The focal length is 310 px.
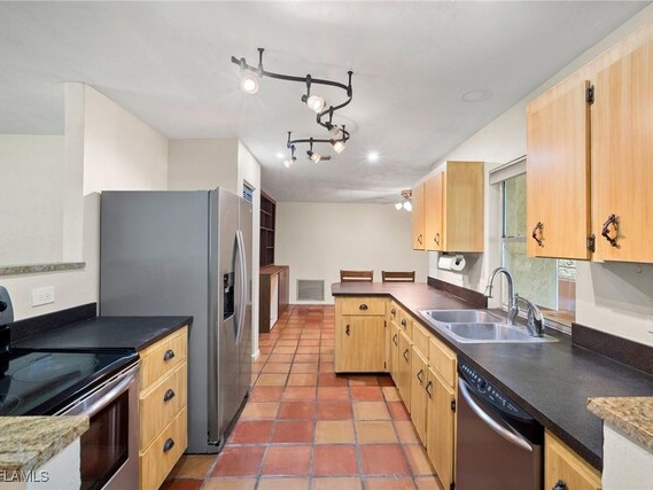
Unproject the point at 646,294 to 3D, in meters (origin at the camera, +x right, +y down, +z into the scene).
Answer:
(1.26, 0.19, 1.20)

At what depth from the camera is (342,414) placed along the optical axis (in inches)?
99.1

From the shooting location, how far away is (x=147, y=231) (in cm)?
208

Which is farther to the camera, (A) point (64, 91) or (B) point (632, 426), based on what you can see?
(A) point (64, 91)

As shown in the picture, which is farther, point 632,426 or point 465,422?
point 465,422

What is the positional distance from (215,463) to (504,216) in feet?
8.92

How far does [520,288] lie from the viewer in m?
2.31

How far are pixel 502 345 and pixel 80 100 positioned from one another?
2.86 metres

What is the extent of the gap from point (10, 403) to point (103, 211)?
1.38 meters

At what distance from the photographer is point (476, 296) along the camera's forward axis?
8.43ft

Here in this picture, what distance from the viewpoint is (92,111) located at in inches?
83.5

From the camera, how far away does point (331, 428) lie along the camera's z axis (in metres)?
2.33

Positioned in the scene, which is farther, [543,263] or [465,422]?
[543,263]

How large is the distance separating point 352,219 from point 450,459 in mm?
6014

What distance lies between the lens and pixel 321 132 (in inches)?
111

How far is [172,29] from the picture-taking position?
1502 millimetres

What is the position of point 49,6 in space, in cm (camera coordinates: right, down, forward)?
(-119, -103, 140)

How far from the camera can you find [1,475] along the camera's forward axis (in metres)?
0.49

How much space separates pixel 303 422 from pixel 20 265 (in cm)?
200

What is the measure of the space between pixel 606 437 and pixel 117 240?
2.45 metres

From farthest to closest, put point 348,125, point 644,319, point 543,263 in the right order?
1. point 348,125
2. point 543,263
3. point 644,319

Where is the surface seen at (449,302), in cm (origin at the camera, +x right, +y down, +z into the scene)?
(107, 50, 269)

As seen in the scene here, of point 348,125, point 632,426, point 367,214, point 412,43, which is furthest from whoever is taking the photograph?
point 367,214
